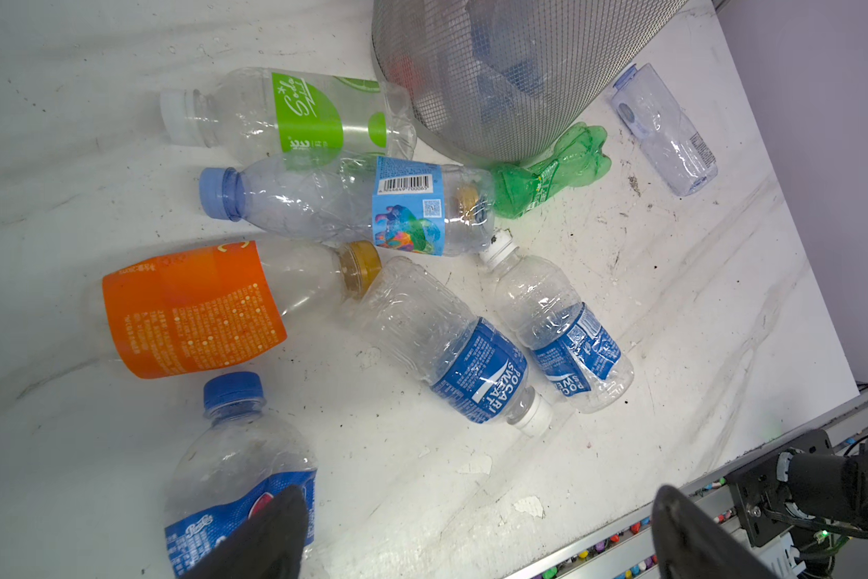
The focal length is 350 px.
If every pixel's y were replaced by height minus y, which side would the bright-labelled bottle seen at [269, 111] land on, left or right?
left
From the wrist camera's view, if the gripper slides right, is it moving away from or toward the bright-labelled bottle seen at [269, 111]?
away from
